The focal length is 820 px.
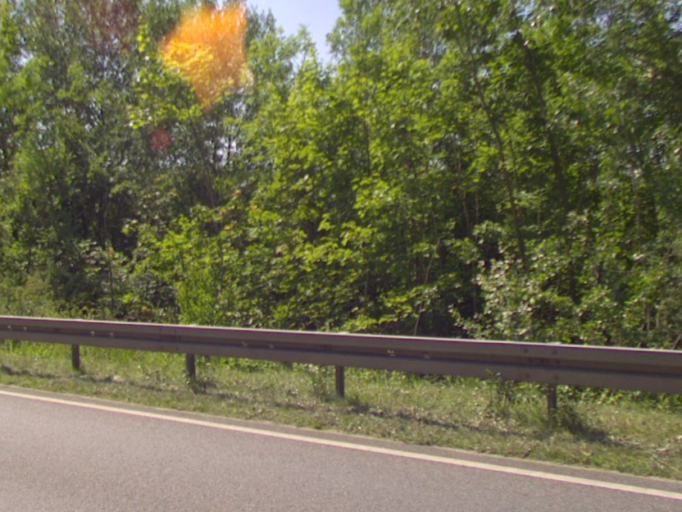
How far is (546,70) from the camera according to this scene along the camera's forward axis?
16152 millimetres

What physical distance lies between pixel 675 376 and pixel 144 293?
13.8 meters

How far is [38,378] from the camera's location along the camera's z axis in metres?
9.67

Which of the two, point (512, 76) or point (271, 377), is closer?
point (271, 377)

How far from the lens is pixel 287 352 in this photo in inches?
310

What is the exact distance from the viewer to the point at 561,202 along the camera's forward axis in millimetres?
14839

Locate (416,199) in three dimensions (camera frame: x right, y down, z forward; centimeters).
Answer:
(118, -89, 1382)

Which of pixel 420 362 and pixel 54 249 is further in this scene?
pixel 54 249

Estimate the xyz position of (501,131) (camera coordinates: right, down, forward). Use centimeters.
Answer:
(316, -245, 1735)

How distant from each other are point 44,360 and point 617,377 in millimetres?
9159

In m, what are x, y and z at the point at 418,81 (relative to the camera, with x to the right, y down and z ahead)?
(1.33, -3.02, 15.02)

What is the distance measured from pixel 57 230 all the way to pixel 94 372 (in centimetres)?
1175

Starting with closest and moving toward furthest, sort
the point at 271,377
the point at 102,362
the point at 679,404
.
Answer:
the point at 679,404
the point at 271,377
the point at 102,362

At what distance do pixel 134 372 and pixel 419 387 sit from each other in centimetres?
366

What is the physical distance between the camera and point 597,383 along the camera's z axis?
6.43 meters

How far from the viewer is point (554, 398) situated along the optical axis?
795cm

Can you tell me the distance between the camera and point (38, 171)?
20.9m

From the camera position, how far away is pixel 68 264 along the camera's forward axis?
20.8 metres

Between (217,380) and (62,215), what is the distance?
13.2 meters

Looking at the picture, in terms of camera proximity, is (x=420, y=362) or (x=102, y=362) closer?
(x=420, y=362)

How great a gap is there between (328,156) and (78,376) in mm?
7106

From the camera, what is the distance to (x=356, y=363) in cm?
751

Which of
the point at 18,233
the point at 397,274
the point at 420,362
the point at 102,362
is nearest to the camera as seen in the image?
the point at 420,362
